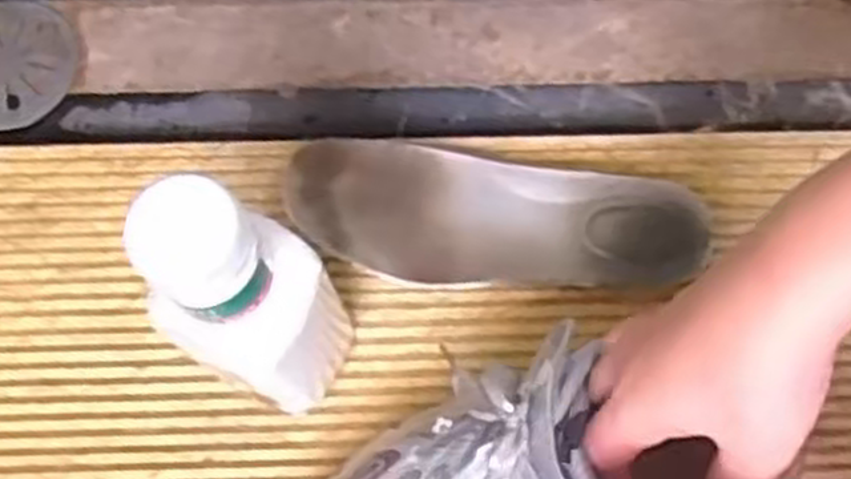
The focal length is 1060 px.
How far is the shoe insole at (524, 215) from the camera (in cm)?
55.5
